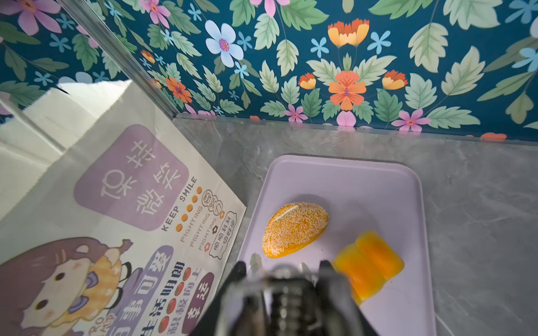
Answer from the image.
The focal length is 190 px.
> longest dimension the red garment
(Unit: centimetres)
not in this picture
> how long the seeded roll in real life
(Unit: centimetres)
11.2 centimetres
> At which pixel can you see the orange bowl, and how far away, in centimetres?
orange bowl not visible
